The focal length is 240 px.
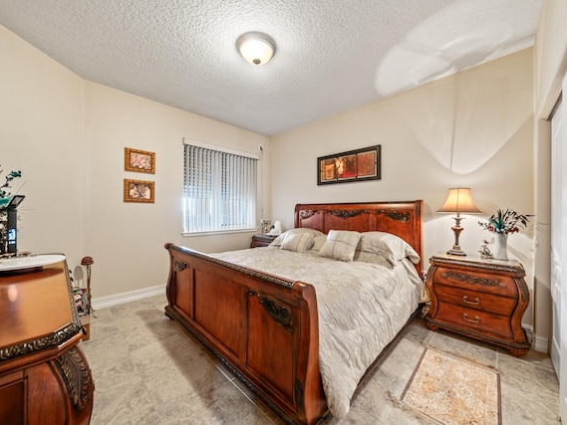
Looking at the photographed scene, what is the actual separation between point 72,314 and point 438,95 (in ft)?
11.9

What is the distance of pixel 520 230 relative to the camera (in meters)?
2.29

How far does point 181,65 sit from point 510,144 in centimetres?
347

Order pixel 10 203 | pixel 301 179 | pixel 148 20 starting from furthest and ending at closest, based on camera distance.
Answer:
pixel 301 179
pixel 148 20
pixel 10 203

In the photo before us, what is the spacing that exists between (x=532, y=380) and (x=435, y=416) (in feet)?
3.04

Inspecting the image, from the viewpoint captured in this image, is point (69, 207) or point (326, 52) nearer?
point (326, 52)

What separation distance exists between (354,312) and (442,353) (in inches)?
42.6

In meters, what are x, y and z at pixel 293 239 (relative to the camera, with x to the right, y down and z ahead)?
(0.14, 0.37, 3.23)

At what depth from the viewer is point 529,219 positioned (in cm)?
225

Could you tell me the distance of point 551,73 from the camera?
1.54m

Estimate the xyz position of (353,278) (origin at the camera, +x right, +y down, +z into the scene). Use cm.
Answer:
(57, 54, 195)

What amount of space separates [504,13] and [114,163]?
4244 millimetres

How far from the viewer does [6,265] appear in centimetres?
126

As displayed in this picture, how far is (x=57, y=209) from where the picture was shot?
8.54 feet

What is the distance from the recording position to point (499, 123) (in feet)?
7.83

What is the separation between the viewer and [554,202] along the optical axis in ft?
5.86

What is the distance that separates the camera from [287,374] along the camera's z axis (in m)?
1.36

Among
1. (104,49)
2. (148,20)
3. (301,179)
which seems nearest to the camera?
(148,20)

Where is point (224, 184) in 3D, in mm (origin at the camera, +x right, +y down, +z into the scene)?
(-1056, -499, 4252)

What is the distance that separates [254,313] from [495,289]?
2.10 metres

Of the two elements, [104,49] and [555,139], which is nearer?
[555,139]

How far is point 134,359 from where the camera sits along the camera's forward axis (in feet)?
6.48

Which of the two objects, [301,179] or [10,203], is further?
[301,179]
